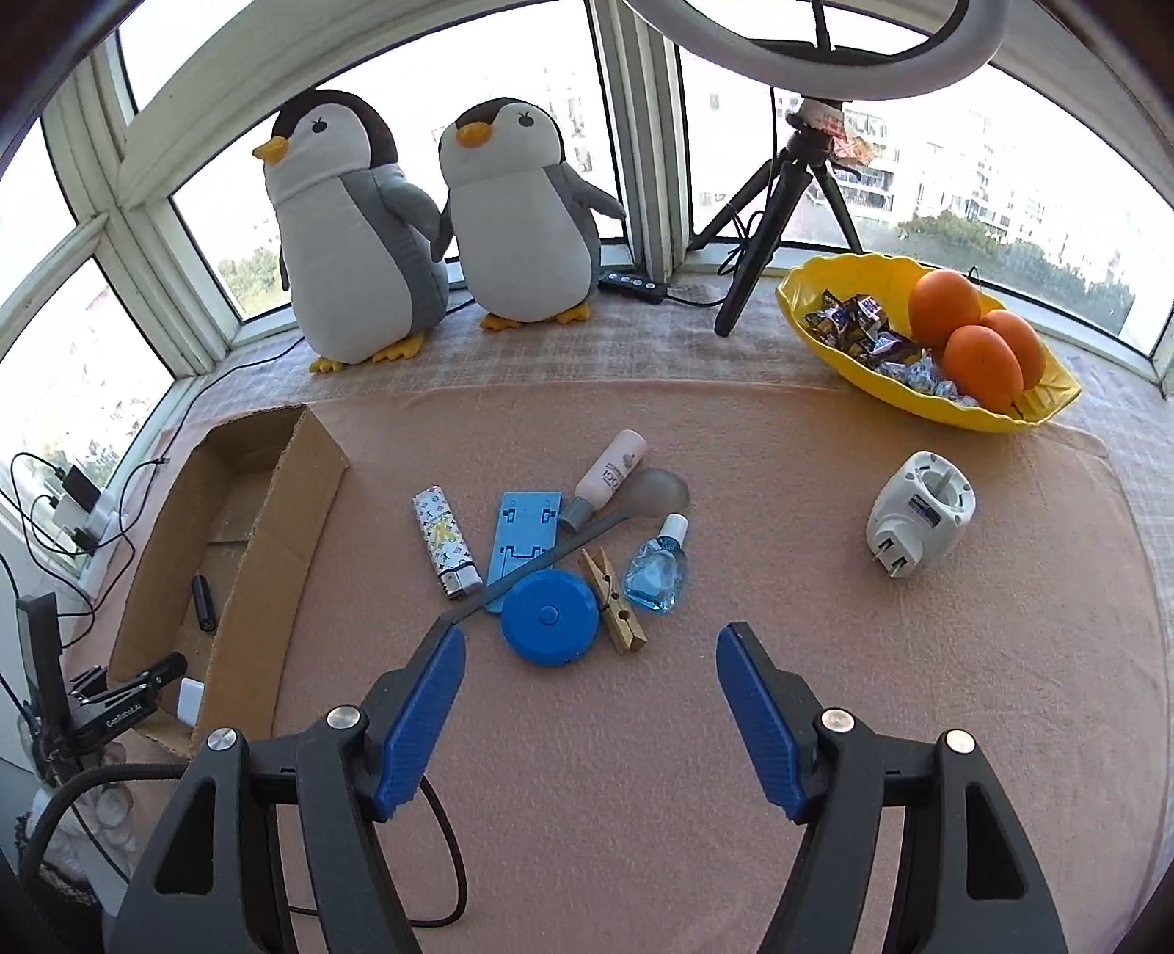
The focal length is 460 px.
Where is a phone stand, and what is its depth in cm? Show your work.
Position in the image: (526, 539)
Opposite edges: (494, 533), (554, 544)
Apparent span = √((554 - 494)² + (544 - 533)²) = 61 px
Actual span ≈ 3.7 cm
Distance from the camera = focal length · actual span / apparent span = 460 · 3.7 / 61 = 27.9 cm
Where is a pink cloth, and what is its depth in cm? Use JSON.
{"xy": [806, 660], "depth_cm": 20.3}
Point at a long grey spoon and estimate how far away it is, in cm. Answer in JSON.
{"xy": [587, 528], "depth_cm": 25.7}
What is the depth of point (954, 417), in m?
0.222
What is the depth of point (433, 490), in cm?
28.8
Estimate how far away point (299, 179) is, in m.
0.257
